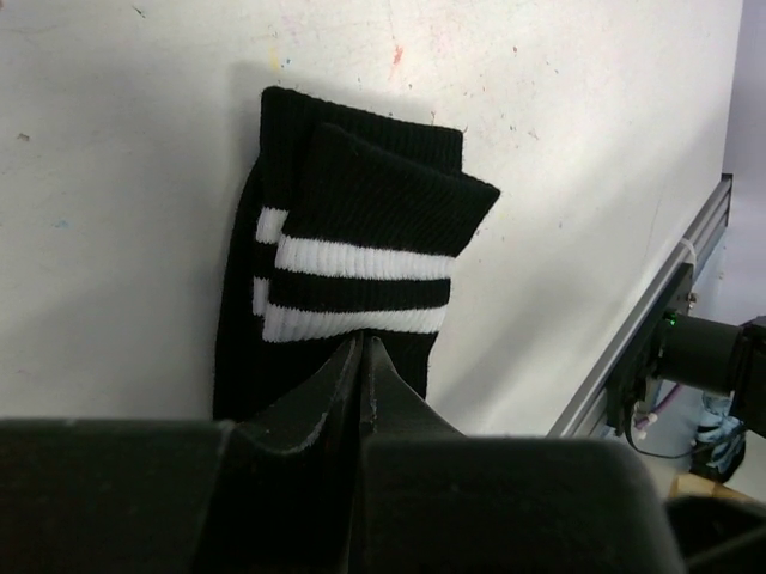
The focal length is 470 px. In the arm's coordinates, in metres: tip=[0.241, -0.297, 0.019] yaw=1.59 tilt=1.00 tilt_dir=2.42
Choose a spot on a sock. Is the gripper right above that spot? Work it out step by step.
Sock: pixel (378, 224)
Spot straight below the gripper: (339, 337)
Error right in the image ≈ -0.007 m, ignoring height (the point only appears right of the landing spot because of the viewpoint)
Error up in the image ≈ 0.039 m
Image right, in the arm's axes = (cos(yaw), sin(yaw)) = (cos(1.59), sin(1.59)) = (-0.019, 1.000)
Image up, in the arm's axes = (-sin(yaw), cos(yaw)) = (-1.000, -0.019)
Move = error right · image right + error up · image up = -0.007 · (-0.019, 1.000) + 0.039 · (-1.000, -0.019) = (-0.039, -0.008) m
Target = tip + move = (0.241, -0.297) + (-0.039, -0.008) = (0.202, -0.305) m
Distance to move = √((-0.039)² + (-0.008)²) = 0.040 m
Lined up (within 0.02 m)? 0.040 ≥ 0.02, so no
